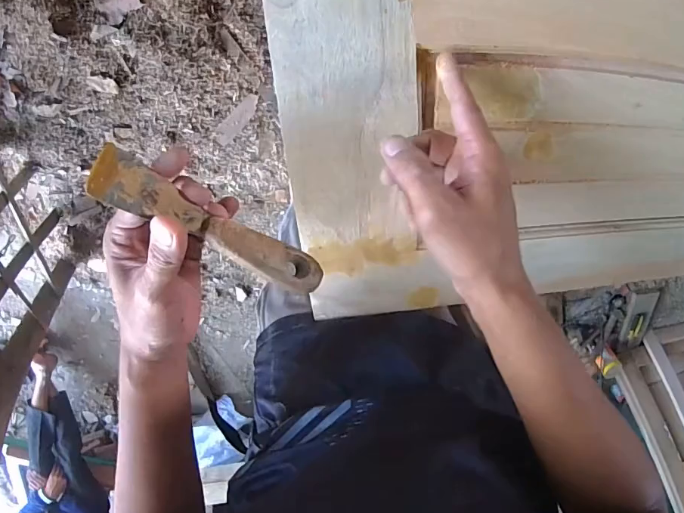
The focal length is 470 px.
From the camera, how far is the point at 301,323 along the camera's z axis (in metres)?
0.47

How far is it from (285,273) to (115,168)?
12.7 centimetres

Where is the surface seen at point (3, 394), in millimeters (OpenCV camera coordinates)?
(-843, 316, 885)

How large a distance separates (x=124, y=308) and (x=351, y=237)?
205 millimetres

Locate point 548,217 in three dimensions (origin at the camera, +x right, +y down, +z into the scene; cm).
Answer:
(19.7, -4.0, 41.4)

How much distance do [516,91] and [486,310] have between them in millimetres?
179

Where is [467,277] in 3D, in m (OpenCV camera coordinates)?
(0.079, 0.012, 0.285)

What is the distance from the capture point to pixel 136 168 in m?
0.25

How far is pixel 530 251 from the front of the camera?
436 mm

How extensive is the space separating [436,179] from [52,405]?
1.87 m

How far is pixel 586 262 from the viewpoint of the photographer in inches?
17.54

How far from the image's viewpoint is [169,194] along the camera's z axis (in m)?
0.27

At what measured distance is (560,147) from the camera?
37.1 cm

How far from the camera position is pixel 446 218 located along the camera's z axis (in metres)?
0.27

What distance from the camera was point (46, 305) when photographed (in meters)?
1.06

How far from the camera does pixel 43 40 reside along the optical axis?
681mm

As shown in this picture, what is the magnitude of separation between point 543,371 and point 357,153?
0.22 metres
